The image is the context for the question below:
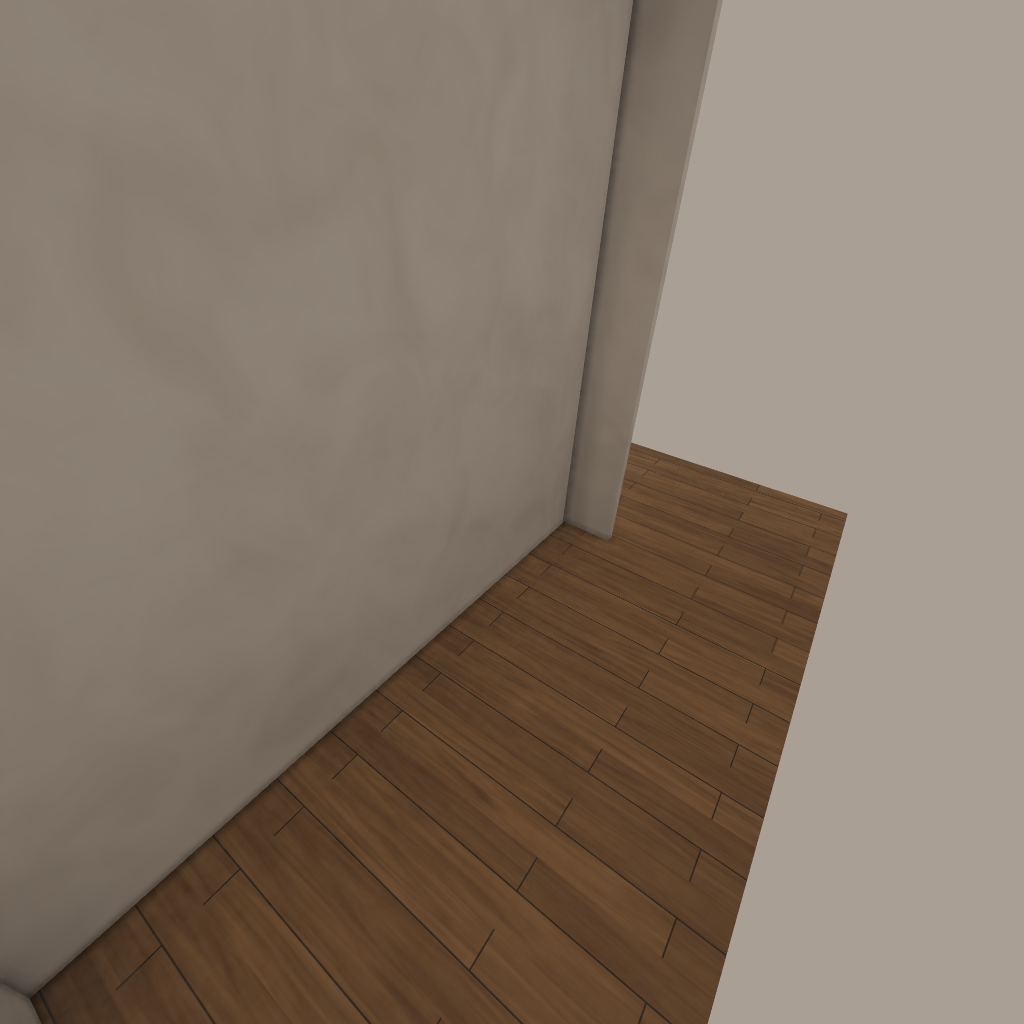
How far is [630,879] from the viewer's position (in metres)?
1.664

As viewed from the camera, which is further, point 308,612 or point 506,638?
point 506,638

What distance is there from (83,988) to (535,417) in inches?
96.36

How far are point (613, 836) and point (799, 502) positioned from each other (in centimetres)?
283.7

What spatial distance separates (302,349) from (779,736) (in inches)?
90.55

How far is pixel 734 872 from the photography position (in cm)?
169.7

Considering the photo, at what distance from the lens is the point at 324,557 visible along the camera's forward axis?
165.8 centimetres

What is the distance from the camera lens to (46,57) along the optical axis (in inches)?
30.75

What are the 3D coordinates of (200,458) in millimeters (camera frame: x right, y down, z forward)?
(-743, -128, 1205)

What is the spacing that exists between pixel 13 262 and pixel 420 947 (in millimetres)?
1903

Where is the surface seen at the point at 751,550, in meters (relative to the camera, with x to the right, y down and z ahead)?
(1.500, 0.241, 3.164)

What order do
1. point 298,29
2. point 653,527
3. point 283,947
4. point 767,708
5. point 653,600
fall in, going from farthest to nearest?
1. point 653,527
2. point 653,600
3. point 767,708
4. point 283,947
5. point 298,29

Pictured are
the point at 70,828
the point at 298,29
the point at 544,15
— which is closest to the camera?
the point at 298,29

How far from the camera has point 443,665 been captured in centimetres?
232.6

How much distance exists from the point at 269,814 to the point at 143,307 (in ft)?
5.436

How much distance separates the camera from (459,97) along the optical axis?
143.0 centimetres

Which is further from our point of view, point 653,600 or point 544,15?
point 653,600

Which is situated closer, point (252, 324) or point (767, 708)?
point (252, 324)

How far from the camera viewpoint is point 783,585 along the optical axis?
2.908 meters

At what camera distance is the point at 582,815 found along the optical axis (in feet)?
5.972

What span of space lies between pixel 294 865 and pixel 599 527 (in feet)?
7.329

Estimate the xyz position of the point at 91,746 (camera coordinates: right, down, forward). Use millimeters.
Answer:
(-1036, 578, 1245)

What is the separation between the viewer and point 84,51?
81.1cm
